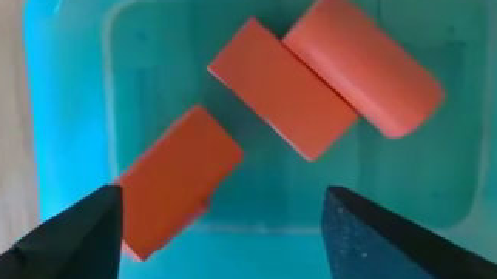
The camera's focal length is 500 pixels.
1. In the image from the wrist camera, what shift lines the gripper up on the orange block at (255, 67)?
Slide 2 cm to the right and 1 cm up.
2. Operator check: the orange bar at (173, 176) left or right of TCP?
For the orange bar at (173, 176), it's left.
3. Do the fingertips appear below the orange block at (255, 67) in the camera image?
Yes.
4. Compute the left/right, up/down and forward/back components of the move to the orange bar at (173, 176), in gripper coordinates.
In the tool frame, the offset from the fingertips to the orange bar at (173, 176) is 2 cm to the left, 3 cm down and 8 cm forward.
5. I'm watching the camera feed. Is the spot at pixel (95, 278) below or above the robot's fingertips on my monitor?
In the image, the spot at pixel (95, 278) is below the robot's fingertips.
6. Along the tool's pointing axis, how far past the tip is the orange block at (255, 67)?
Approx. 10 cm.
